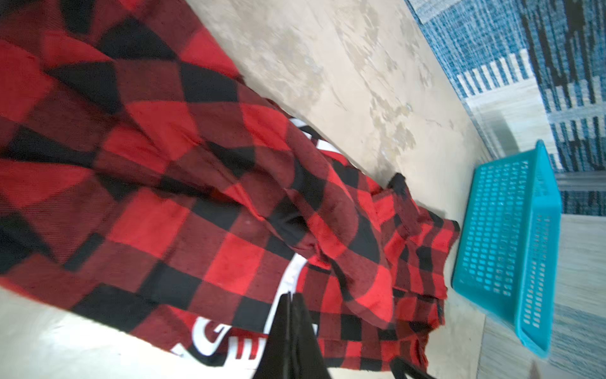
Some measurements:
I need to know which of point [450, 89] and point [523, 138] is farther from the camera. point [523, 138]
I need to know which of point [287, 57] and point [217, 214] is farther from the camera. point [287, 57]
I need to know which of point [329, 300] and point [140, 108] is farther from the camera. point [329, 300]
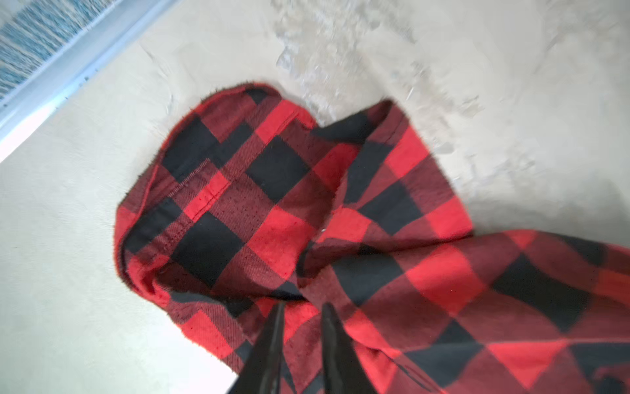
I need to know which of point [381, 99] and point [472, 354] is farther from the camera. point [381, 99]
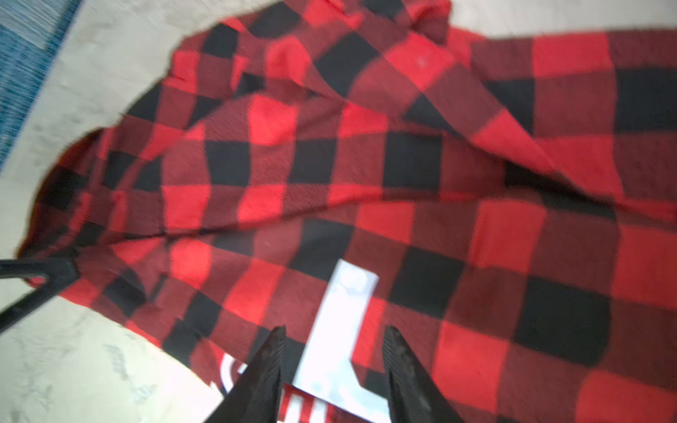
I need to know which of point [84, 170] and point [590, 186] is farther from the camera. point [84, 170]
